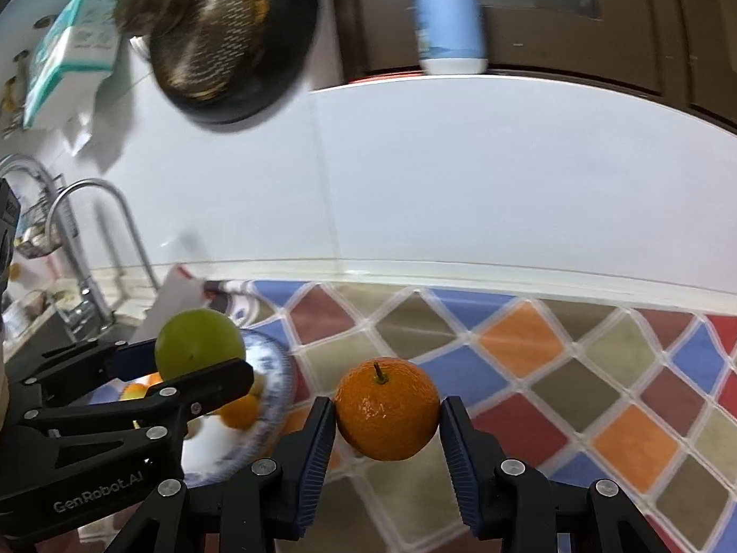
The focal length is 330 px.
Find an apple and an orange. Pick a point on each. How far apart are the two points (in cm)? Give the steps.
Apple: at (199, 343), depth ≈ 14.1 cm
Orange: at (387, 409), depth ≈ 11.0 cm
Offset in the image plane ≈ 9.3 cm
Depth offset = 14.1 − 11.0 = 3.1 cm
Straight-line distance = √(offset in the image plane² + depth offset²) = √(9.3² + 3.1²) = 9.8 cm
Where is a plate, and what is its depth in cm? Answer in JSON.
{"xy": [276, 376], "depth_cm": 28.6}
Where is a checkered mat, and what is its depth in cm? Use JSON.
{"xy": [569, 376], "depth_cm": 26.1}
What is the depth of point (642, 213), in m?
0.237
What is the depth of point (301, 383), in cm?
29.2
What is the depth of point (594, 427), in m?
0.213
